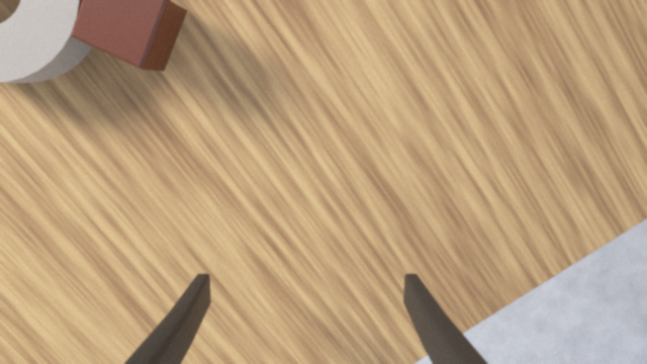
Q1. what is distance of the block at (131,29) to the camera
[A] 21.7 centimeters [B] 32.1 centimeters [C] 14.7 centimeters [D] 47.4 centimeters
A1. C

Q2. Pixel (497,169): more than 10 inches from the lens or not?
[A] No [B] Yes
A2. A

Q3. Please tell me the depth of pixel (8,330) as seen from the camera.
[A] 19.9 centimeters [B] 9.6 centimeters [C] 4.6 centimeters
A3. A

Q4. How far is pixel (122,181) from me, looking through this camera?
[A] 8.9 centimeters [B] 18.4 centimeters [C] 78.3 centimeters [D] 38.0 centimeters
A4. B

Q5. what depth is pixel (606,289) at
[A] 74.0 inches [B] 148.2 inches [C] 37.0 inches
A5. C

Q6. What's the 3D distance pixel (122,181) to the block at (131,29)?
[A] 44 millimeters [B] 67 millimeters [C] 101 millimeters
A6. B

